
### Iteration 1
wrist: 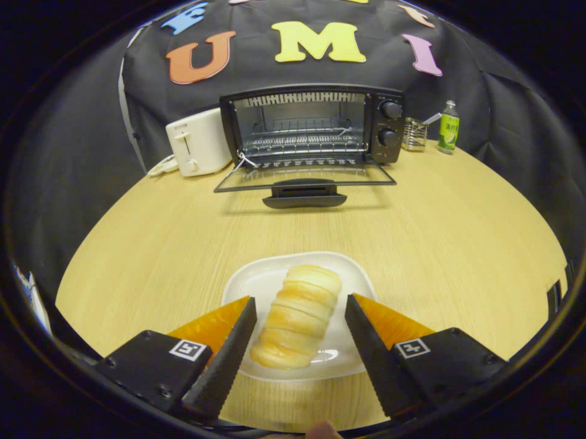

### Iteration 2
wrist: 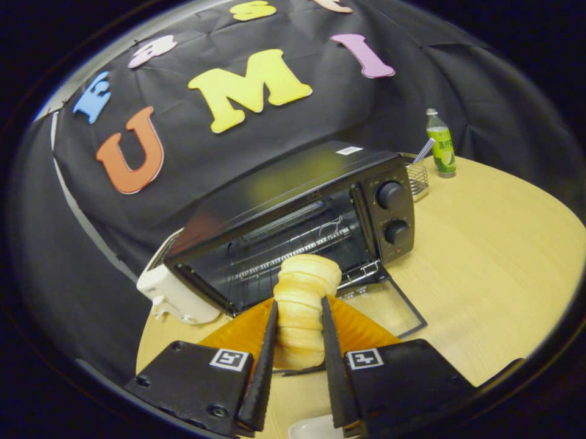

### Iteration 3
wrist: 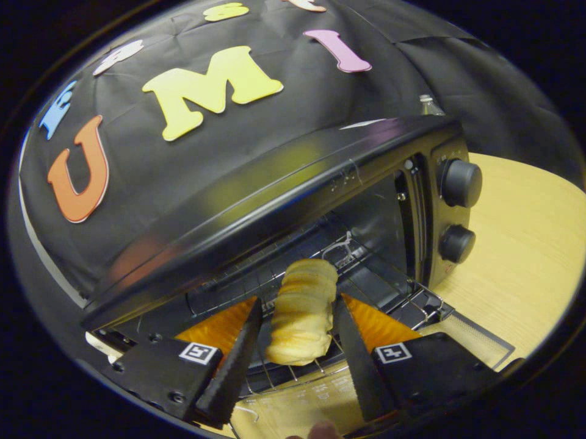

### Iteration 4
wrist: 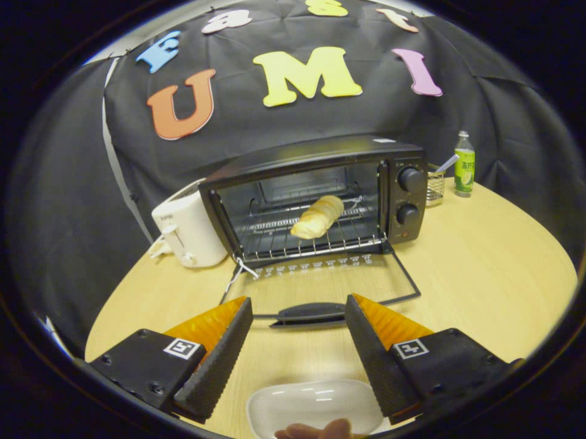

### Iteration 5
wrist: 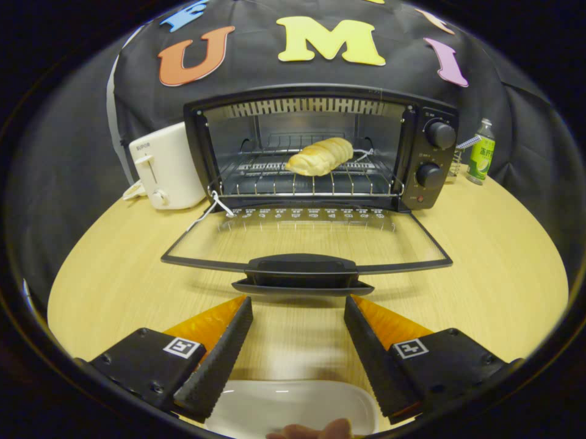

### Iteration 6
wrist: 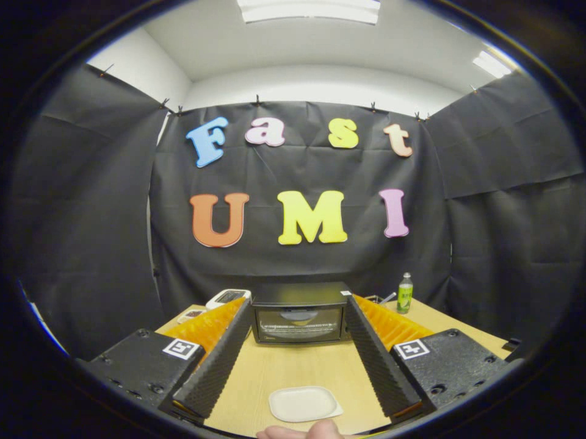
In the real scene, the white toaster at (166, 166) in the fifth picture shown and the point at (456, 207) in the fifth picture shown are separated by 48.1 centimetres, point to point.
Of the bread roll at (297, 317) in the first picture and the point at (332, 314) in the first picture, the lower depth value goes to the bread roll at (297, 317) in the first picture.
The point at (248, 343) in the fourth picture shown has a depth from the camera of 18.4 centimetres.
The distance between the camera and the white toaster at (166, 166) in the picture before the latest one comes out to 23.1 centimetres.
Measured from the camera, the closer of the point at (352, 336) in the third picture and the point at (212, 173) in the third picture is the point at (352, 336) in the third picture.
